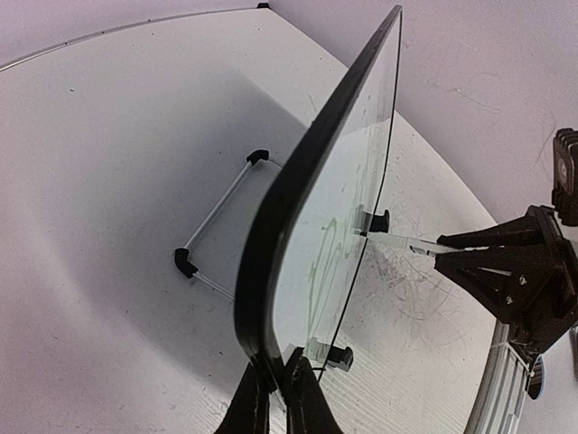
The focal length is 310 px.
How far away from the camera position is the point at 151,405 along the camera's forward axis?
0.177 meters

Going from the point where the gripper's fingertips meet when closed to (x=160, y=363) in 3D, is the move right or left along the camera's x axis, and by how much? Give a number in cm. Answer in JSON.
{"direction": "left", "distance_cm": 8.9}

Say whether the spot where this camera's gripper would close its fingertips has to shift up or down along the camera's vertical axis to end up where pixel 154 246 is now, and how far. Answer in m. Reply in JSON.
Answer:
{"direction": "up", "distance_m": 0.023}

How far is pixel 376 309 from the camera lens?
0.298 m

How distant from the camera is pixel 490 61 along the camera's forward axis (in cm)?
40.8

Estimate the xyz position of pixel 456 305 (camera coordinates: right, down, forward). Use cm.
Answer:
(23.3, 12.5, 35.2)

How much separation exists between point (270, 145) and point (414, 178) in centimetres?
24.5

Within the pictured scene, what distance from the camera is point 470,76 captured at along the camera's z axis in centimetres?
44.7

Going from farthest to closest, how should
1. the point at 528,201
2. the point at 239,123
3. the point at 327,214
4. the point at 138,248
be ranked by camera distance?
the point at 528,201, the point at 239,123, the point at 138,248, the point at 327,214

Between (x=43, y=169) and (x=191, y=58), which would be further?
(x=191, y=58)

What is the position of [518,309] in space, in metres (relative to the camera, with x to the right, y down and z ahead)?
(0.168, 0.069, 0.165)

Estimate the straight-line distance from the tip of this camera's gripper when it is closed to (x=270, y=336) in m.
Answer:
0.046

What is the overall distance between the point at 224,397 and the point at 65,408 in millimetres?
121

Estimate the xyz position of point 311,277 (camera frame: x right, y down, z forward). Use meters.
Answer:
(0.008, 0.019, 0.085)

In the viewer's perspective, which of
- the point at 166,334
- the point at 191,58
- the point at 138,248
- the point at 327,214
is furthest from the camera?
the point at 191,58

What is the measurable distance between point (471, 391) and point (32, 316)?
1.531 feet

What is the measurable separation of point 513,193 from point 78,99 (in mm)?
733

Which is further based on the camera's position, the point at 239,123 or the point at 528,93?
the point at 528,93

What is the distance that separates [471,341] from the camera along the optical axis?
13.08 inches

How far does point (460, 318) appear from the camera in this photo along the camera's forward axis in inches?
13.47

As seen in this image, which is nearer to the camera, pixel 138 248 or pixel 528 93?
pixel 138 248

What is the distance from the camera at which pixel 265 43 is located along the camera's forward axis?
488mm

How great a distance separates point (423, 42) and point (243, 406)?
1.994 feet

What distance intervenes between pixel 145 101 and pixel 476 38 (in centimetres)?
53.4

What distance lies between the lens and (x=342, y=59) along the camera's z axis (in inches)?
22.88

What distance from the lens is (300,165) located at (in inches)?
2.37

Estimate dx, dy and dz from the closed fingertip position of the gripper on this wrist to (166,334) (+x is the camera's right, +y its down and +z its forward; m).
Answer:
(-0.087, 0.042, 0.115)
